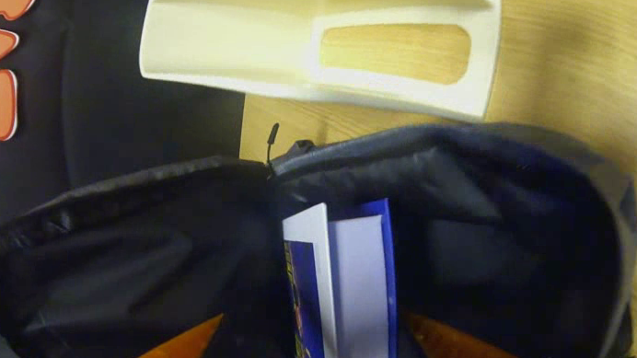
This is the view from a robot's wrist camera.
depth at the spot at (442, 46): 0.177 metres.
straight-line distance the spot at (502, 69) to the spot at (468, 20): 0.054 metres.
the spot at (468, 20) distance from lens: 0.153 metres.
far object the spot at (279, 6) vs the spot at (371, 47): The spot at (279, 6).
